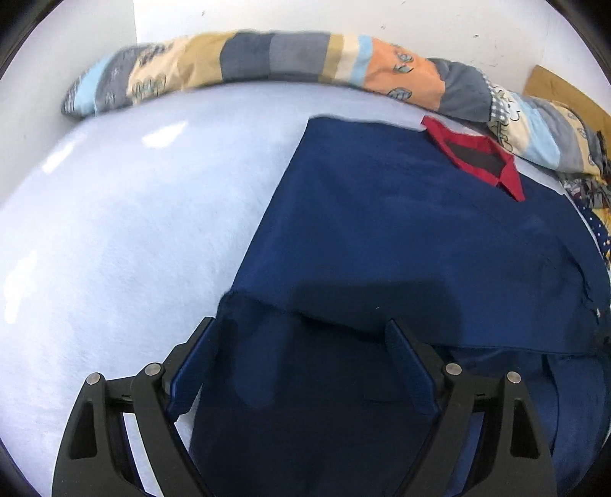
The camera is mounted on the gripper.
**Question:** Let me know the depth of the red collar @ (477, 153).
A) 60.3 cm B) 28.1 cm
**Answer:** B) 28.1 cm

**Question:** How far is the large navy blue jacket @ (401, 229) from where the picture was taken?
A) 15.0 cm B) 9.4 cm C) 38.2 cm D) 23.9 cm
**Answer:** A) 15.0 cm

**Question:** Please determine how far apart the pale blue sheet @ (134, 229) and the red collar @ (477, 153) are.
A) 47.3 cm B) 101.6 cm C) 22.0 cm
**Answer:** A) 47.3 cm

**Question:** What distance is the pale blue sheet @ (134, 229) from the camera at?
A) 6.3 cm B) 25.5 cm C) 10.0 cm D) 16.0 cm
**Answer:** D) 16.0 cm

